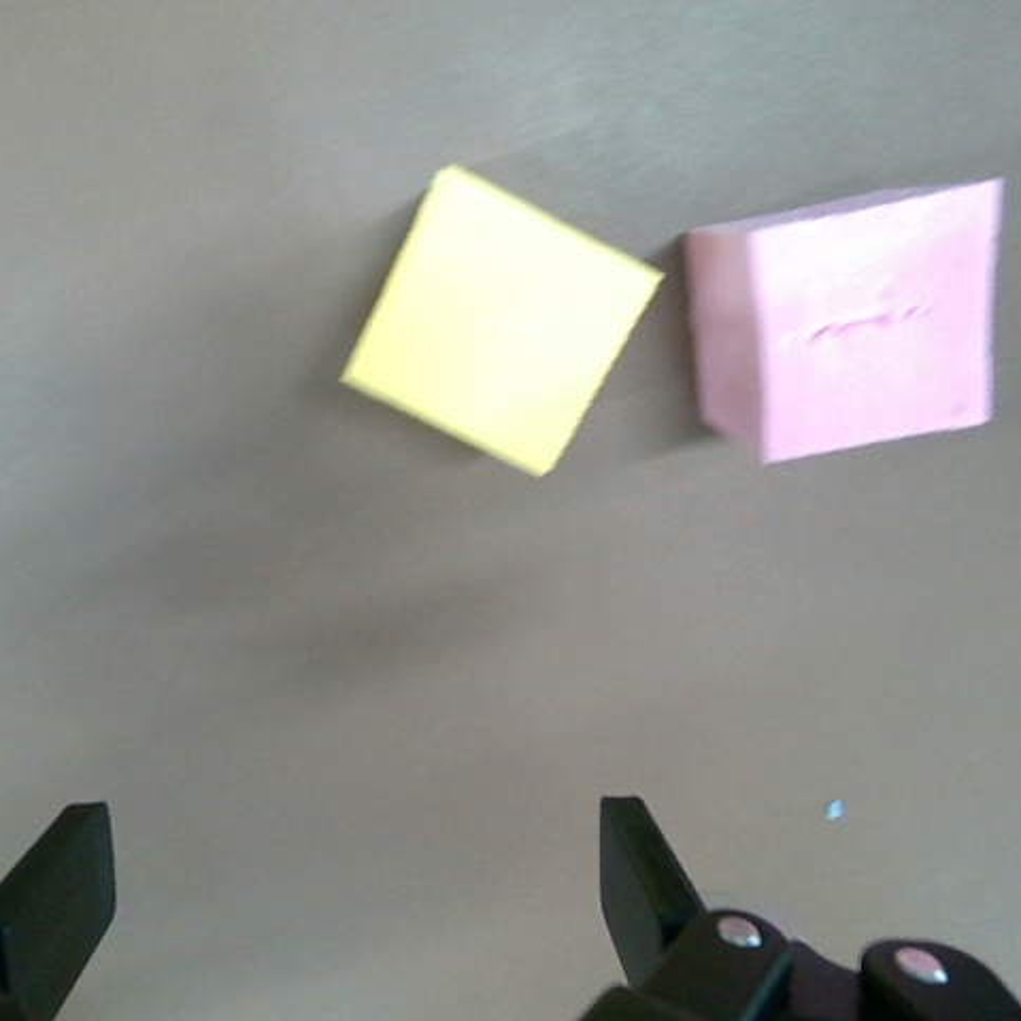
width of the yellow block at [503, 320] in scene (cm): 6.3
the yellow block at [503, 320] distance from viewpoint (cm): 21.3
